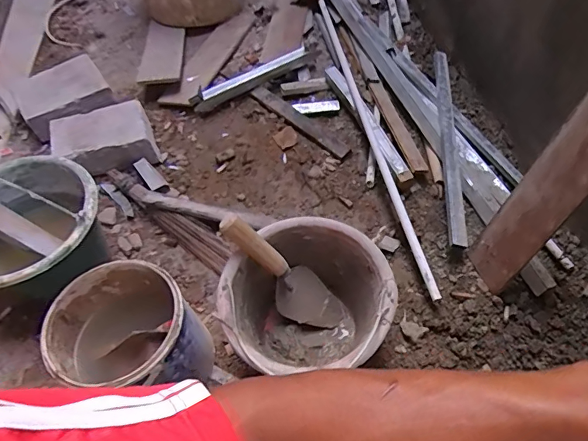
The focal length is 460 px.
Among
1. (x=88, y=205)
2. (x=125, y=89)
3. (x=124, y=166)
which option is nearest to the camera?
(x=88, y=205)

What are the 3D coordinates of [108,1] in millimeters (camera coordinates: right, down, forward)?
(-542, -650, 1471)

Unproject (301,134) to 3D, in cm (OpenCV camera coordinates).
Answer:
(2.2, -19.1, 103.4)

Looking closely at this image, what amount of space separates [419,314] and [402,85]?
57.5cm

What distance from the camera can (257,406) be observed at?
284 mm

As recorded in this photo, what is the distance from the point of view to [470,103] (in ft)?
3.475

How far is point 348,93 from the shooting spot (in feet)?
3.440

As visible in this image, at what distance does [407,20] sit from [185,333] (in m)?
1.070

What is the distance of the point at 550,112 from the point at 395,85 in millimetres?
366

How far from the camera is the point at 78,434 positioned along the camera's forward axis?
0.740 ft

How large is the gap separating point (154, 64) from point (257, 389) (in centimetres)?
103.5

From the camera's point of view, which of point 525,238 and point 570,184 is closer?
point 570,184

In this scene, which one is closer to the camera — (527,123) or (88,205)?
(88,205)

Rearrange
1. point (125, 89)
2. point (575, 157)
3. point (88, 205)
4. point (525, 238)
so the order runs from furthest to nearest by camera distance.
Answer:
1. point (125, 89)
2. point (88, 205)
3. point (525, 238)
4. point (575, 157)

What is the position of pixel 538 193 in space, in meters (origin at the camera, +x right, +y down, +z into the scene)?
(0.362, -0.040, 0.638)

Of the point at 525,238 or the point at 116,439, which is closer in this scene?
the point at 116,439

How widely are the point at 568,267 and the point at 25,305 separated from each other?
39.41 inches

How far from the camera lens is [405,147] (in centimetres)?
95.7

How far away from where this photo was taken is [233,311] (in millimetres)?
646

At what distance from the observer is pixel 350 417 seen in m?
0.275

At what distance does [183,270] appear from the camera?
2.904 ft

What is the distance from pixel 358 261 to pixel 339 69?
1.922ft

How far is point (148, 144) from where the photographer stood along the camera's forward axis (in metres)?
1.020
